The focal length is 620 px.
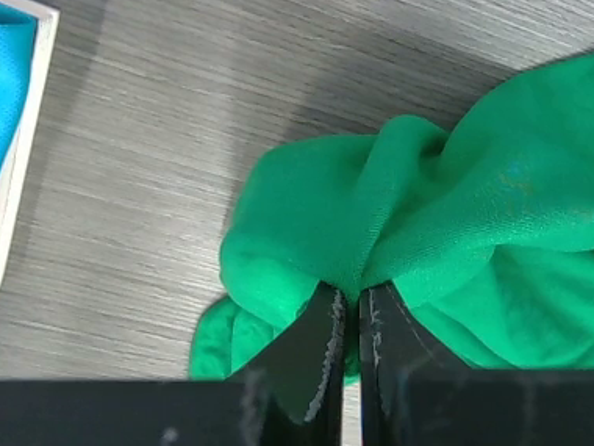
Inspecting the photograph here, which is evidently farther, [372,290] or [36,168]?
[36,168]

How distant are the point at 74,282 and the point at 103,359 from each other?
0.165 ft

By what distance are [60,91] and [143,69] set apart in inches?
1.50

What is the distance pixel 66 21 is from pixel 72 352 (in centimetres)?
17.7

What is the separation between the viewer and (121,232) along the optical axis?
315 millimetres

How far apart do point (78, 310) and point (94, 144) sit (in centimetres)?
9.4

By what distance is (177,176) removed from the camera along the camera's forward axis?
0.988ft

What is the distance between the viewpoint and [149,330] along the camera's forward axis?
0.344 meters

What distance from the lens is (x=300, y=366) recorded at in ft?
0.287

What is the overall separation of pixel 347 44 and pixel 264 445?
9.95 inches

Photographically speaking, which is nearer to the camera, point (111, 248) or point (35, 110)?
point (35, 110)

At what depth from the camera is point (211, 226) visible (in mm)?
314

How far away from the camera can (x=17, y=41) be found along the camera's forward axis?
0.222 metres

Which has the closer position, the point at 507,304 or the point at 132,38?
the point at 132,38

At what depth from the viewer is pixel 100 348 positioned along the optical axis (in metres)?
0.348

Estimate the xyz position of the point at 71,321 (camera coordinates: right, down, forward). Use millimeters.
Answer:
(-117, 51, 340)

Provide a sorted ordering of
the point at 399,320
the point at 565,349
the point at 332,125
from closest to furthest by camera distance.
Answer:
1. the point at 399,320
2. the point at 332,125
3. the point at 565,349

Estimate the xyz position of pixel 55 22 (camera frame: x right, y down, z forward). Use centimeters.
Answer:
(-10.0, -8.4, 26.6)

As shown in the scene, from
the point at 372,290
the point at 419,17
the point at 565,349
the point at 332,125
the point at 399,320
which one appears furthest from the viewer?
the point at 565,349

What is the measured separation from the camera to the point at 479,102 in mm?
270

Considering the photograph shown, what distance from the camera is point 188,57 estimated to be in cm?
27.5

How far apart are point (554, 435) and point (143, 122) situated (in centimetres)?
27.6

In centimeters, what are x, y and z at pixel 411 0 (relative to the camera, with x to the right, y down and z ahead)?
(5.0, -9.8, 26.2)
